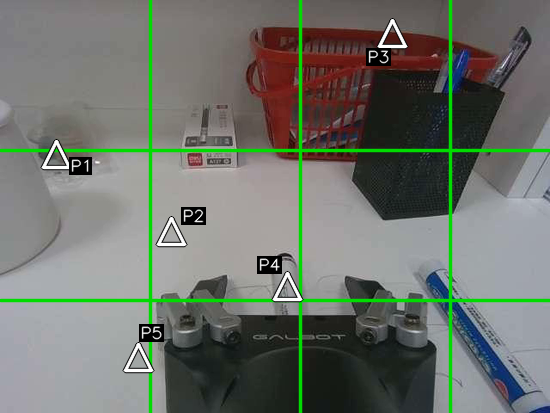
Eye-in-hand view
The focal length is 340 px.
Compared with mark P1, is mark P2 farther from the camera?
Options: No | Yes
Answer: No
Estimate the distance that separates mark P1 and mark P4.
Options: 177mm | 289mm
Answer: 289mm
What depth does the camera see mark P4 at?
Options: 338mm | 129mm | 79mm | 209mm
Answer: 209mm
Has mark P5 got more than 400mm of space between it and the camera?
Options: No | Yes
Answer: No
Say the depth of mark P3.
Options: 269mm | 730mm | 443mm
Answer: 443mm
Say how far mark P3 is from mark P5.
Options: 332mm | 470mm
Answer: 470mm
